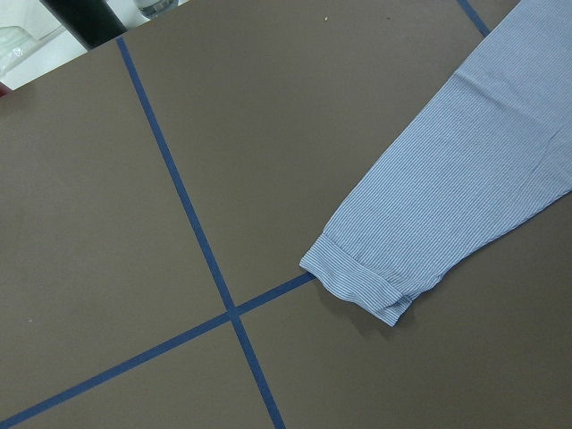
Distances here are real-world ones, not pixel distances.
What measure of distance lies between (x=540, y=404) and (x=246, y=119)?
42.3cm

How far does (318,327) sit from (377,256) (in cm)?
9.7

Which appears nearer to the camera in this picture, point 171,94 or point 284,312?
point 284,312

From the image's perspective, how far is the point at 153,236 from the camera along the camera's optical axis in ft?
1.563

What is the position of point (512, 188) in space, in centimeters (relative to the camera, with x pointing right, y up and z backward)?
(23.8, 3.0, -43.6)

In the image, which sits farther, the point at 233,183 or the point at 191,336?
the point at 233,183

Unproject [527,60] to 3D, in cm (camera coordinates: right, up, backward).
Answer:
(27.3, 17.7, -46.9)

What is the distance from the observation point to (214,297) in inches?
17.73

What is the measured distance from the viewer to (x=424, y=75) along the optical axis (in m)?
0.481

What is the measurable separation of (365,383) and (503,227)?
212mm

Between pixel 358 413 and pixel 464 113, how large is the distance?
33.7 cm

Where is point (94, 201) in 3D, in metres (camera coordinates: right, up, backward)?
(-0.230, 0.018, -0.497)

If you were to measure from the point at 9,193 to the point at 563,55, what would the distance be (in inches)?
26.63

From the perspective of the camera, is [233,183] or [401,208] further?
[233,183]

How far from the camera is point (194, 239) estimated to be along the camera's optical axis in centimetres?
47.0

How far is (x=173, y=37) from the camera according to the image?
1.770ft

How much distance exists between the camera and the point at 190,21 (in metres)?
0.542

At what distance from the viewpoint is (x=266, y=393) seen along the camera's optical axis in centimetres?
42.0

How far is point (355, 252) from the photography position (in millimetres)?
442

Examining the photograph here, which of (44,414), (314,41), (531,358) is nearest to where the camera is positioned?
(531,358)

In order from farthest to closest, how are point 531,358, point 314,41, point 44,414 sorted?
1. point 314,41
2. point 44,414
3. point 531,358

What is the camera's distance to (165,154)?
0.500m

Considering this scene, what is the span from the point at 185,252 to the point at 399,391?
0.266m
